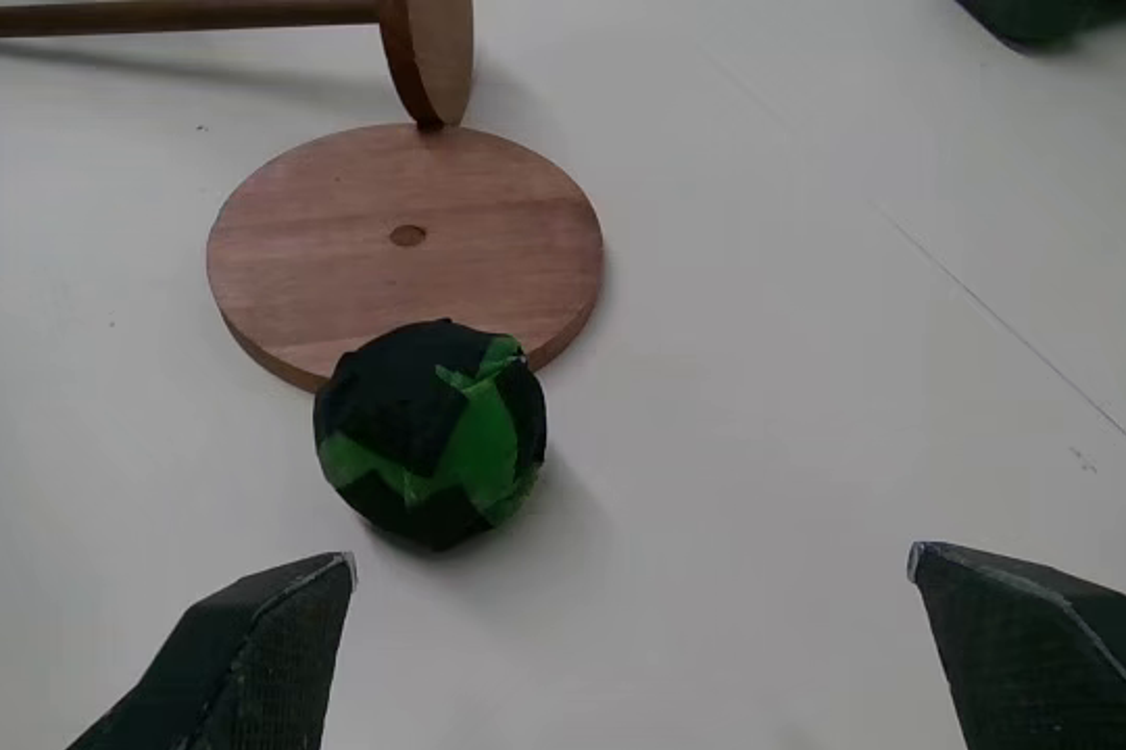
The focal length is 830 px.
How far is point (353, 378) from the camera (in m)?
0.203
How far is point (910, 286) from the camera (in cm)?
31.4
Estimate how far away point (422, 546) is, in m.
0.237
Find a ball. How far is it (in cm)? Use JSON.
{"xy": [432, 434], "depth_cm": 19.3}
